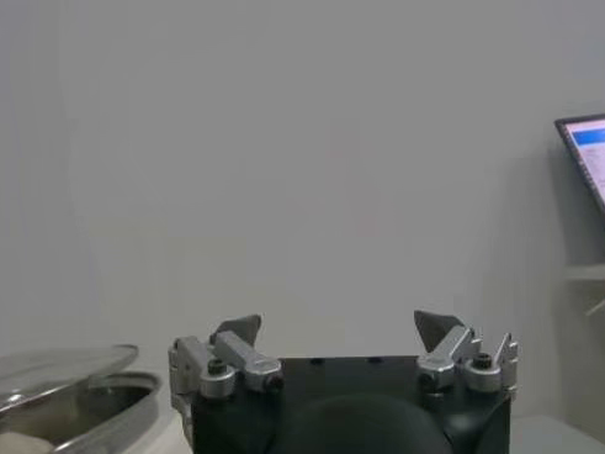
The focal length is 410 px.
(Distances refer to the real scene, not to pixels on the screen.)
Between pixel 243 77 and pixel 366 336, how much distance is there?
46.4 cm

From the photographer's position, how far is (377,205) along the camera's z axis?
26.27 inches

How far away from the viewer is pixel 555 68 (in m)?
0.718

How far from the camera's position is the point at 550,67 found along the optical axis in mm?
717

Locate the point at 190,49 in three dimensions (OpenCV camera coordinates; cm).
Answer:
(-18.0, -28.5, 66.9)

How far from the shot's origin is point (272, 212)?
0.653m

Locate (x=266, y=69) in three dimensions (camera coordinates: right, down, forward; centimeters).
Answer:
(-5.8, -25.8, 67.5)

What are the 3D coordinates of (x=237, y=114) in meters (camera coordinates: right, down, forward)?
(-0.104, -0.181, 0.665)

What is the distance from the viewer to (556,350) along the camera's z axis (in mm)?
662

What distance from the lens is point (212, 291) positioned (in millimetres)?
635

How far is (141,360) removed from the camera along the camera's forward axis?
0.618 meters

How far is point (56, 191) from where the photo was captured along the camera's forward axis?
2.085ft

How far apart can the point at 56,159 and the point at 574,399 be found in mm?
929

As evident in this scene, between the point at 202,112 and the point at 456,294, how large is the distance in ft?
1.671

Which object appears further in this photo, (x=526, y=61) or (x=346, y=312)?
(x=526, y=61)

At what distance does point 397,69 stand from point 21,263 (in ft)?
2.190

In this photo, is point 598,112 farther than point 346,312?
Yes

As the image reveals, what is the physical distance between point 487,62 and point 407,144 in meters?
0.219

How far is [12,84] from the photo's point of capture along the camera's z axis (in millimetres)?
647

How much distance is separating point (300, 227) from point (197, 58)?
0.319 metres

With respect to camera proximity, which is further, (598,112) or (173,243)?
(598,112)
